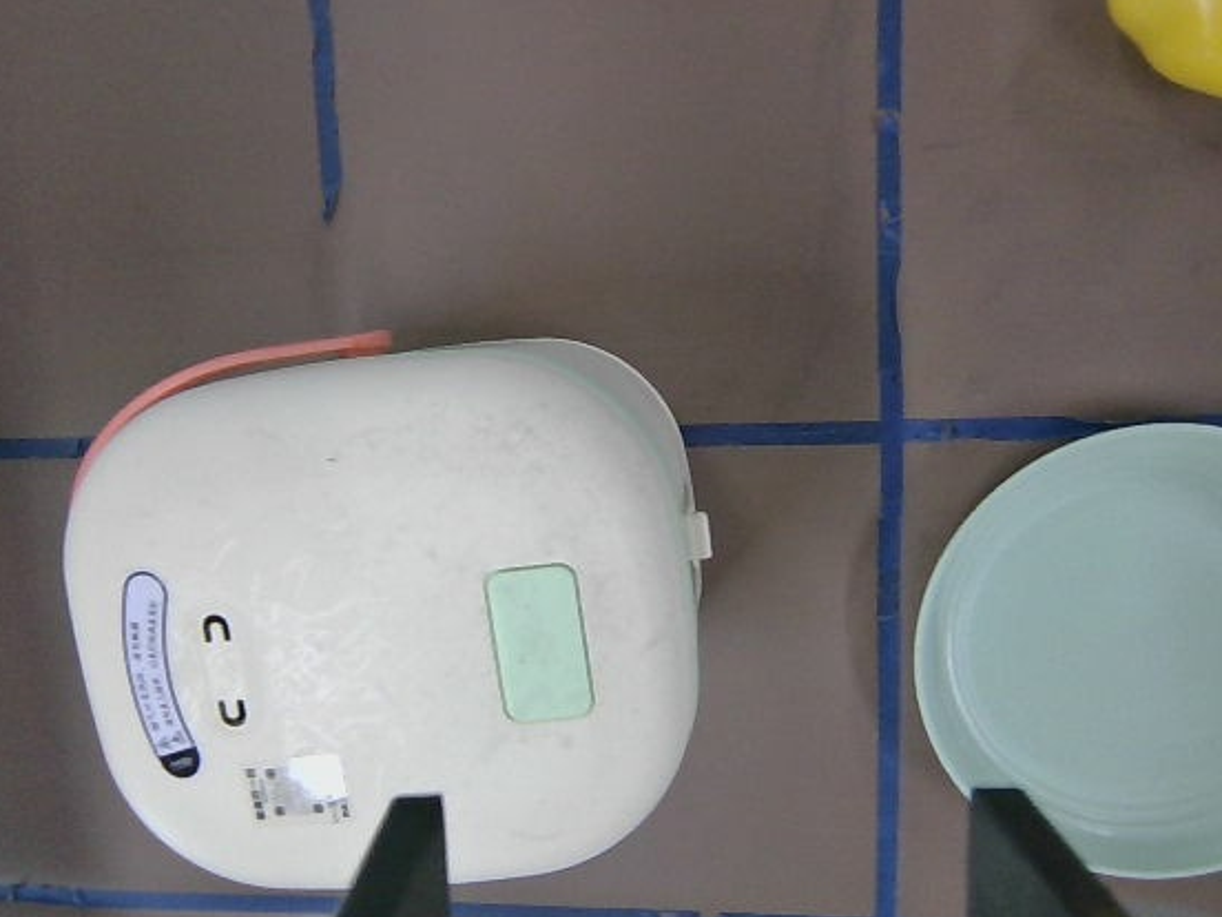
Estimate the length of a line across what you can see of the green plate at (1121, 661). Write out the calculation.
Physical size ≈ 20.1 cm
Edges: (1122, 430), (1122, 873)
Size in pixels = 873 - 430 = 443 px
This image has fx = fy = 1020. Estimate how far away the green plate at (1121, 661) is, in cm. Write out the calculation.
Depth = focal length * physical size / size in pixels = 1020 * 20.1 / 443 = 46.3 cm
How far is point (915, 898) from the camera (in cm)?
48.5
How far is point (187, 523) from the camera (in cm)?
29.3
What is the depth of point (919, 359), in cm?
44.3
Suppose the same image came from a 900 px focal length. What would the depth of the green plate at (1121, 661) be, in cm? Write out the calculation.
Depth = focal length * physical size / size in pixels = 900 * 20.1 / 443 = 40.8 cm
